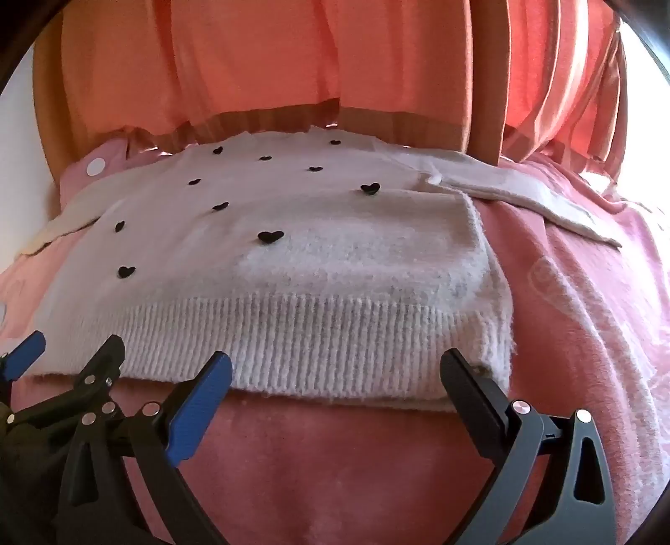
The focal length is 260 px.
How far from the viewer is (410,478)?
0.337 ft

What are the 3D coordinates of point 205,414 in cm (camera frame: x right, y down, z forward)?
(-4.9, 5.2, 8.0)

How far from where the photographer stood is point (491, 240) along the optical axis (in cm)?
23.3

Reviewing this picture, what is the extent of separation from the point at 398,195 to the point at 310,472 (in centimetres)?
24.9

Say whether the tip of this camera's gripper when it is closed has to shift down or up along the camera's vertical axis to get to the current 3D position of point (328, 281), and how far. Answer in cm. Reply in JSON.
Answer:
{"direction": "up", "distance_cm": 3.6}

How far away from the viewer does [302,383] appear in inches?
5.08

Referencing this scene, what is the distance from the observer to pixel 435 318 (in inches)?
5.58

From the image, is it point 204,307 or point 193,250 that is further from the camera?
point 193,250

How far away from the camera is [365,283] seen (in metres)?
0.156

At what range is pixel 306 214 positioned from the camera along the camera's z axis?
24.1 cm

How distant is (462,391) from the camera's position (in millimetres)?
83

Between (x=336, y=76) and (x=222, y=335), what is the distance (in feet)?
1.628

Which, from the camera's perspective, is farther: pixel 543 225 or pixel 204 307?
pixel 543 225

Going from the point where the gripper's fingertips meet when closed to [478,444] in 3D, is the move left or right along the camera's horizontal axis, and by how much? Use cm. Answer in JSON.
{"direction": "right", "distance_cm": 4.8}

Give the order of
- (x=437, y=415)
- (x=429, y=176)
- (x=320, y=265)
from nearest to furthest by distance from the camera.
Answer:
(x=437, y=415) → (x=320, y=265) → (x=429, y=176)

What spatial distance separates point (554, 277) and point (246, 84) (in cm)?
58.4

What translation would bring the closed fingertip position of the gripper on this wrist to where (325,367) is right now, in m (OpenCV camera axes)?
(-0.006, 0.010, 0.004)

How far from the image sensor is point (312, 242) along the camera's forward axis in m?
0.193

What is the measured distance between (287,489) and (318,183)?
1.039ft

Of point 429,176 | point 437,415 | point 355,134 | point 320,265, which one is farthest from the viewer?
point 355,134

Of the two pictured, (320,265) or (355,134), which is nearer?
(320,265)

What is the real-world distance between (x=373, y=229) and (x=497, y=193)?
0.227 m

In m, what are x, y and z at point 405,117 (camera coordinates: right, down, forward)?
(0.135, -0.311, 0.412)

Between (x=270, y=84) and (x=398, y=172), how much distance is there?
326 millimetres

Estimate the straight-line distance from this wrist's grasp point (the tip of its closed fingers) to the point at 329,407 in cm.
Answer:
3.5

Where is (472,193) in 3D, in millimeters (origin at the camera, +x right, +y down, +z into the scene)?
(187, -116, 299)

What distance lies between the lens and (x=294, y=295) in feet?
0.495
